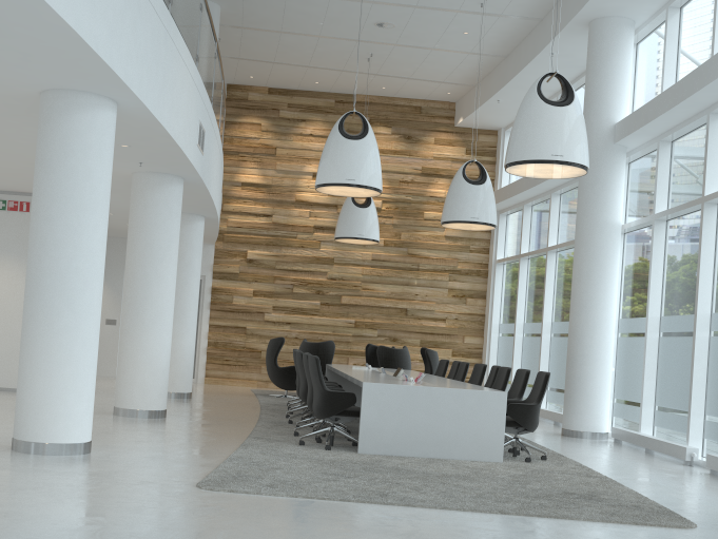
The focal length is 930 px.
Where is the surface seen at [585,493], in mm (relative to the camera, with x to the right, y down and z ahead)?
(1895, 1870, 7767)

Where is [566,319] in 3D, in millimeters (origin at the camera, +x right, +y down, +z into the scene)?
(3724, 896, 16836)

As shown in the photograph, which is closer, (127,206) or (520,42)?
(127,206)

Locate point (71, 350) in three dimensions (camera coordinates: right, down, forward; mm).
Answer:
(-2443, 689, 7858)

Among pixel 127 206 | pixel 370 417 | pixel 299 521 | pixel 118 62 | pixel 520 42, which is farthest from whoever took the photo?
pixel 520 42

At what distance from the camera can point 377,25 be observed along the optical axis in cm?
1664

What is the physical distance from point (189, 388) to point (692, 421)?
8134 millimetres

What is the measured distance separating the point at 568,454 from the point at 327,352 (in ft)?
20.5

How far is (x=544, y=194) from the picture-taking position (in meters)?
18.2

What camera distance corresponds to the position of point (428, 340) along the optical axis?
2090 centimetres

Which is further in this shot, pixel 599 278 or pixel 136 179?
pixel 599 278

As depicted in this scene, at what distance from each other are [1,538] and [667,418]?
965 centimetres

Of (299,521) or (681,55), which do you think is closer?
(299,521)

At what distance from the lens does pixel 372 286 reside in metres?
20.9

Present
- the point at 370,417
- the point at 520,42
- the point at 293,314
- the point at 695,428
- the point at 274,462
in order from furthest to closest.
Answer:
the point at 293,314 > the point at 520,42 > the point at 695,428 > the point at 370,417 > the point at 274,462

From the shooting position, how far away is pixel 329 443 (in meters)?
9.83

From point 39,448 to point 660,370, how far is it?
331 inches

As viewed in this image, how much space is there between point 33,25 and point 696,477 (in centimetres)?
760

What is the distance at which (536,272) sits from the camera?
61.5 feet

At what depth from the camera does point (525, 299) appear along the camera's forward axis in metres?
19.2

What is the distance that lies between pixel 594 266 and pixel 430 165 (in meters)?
8.07

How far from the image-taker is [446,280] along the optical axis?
20970mm

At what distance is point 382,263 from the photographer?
68.8 ft
